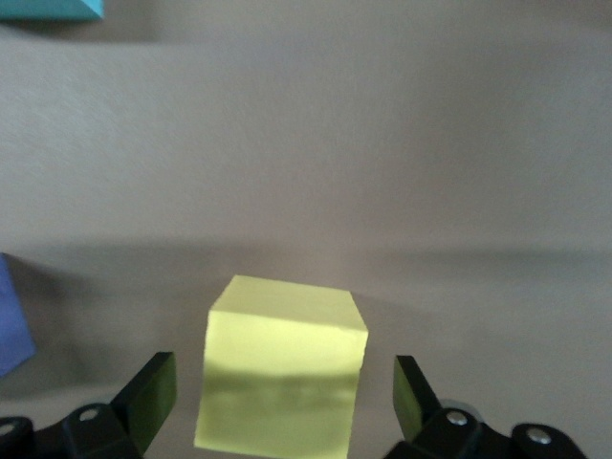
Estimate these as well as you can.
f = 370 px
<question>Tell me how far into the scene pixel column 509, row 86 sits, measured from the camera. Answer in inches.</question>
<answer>~7.4 inches</answer>
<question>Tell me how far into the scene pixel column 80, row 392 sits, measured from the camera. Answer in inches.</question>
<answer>~8.1 inches</answer>
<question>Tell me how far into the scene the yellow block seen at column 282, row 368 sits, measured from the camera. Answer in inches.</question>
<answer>~5.9 inches</answer>
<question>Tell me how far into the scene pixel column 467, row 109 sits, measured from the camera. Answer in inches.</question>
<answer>~7.5 inches</answer>
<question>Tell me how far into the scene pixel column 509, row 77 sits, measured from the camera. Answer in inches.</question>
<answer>~7.4 inches</answer>
